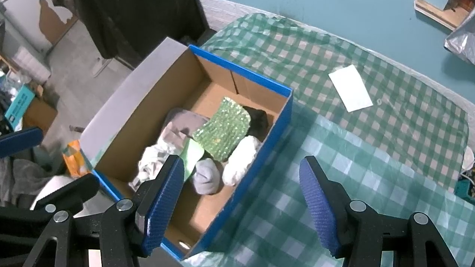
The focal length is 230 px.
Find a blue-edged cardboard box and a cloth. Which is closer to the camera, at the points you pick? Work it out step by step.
Blue-edged cardboard box: pixel (196, 80), depth ≈ 50.6 cm
Cloth: pixel (244, 154), depth ≈ 38.8 cm
Compare the depths: 38.8 < 50.6
Closer to the camera: cloth
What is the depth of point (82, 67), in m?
1.709
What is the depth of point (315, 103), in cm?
83.1
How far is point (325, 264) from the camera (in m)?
0.310
